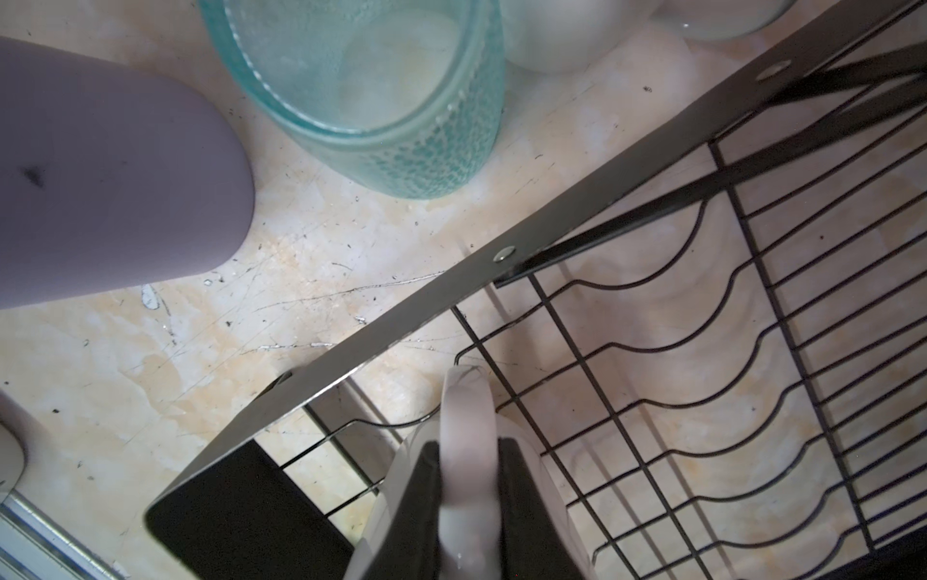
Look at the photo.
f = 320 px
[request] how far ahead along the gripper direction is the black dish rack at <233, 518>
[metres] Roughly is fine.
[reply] about 0.02 metres
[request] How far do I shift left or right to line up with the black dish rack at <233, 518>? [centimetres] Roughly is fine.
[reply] 10 centimetres to the left
